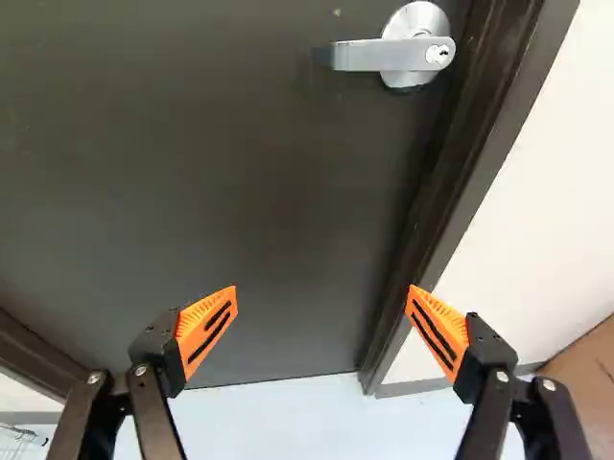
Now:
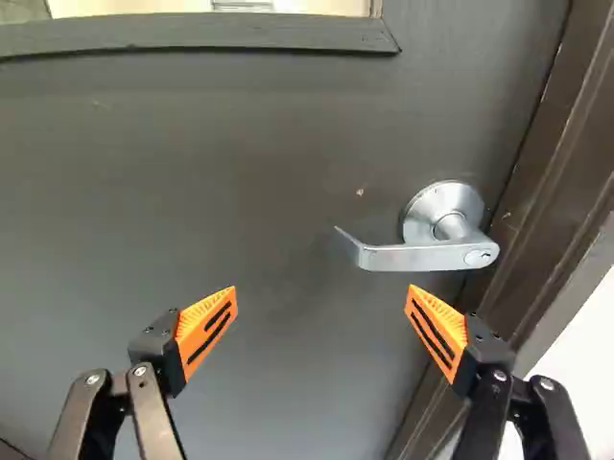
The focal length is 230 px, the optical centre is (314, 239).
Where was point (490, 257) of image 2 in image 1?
[448, 56]
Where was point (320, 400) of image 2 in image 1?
[312, 264]
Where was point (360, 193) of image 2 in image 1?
[337, 12]
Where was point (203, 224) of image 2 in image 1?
[193, 50]
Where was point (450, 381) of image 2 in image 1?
on the gripper
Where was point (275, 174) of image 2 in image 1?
out of view
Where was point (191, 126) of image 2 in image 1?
out of view
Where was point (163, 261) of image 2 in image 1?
[160, 96]
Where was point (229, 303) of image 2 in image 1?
on the gripper
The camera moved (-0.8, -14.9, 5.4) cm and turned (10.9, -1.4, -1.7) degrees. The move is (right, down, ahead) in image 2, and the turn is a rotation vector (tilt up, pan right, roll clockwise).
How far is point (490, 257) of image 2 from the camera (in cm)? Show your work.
Match in image 1: (448, 56)
Lens distortion: small
Corrected for the turn = (448, 56) rotated by (-10.9, 1.4, 1.7) degrees = (444, 120)
Disparity in y = 120 − 257 = -137 px
Pixels from centre = 120 − 239 = -119 px
Depth = (focal length × move down − pixels from centre × move ahead) ÷ disparity = (230 × (-14.9) − (-119) × 5.4) ÷ (-137) = (-3427 − (-642.6)) ÷ (-137) = -2784.4 ÷ (-137) = 20.3 cm
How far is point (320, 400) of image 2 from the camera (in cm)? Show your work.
Match in image 1: (312, 264)
Lens distortion: small
Corrected for the turn = (312, 264) rotated by (-10.9, 1.4, 1.7) degrees = (316, 310)
Disparity in y = 310 − 400 = -90 px
Pixels from centre = 310 − 239 = 71 px
Depth = (focal length × move down − pixels from centre × move ahead) ÷ disparity = (230 × (-14.9) − 71 × 5.4) ÷ (-90) = (-3427 − 383.4) ÷ (-90) = -3810.4 ÷ (-90) = 42.3 cm
